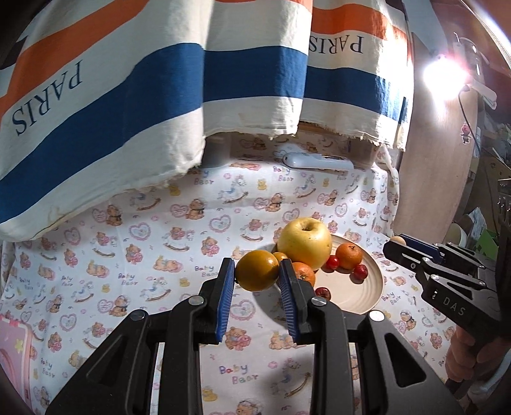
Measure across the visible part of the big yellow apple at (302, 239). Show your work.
Physical size ≈ 8.1 cm
Opposite edges: (281, 231), (331, 251)
Apparent size = √((331 − 281)² + (251 − 231)²) = 54 px
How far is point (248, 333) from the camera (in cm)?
20.5
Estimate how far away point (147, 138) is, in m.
0.135
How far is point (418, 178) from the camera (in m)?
0.361
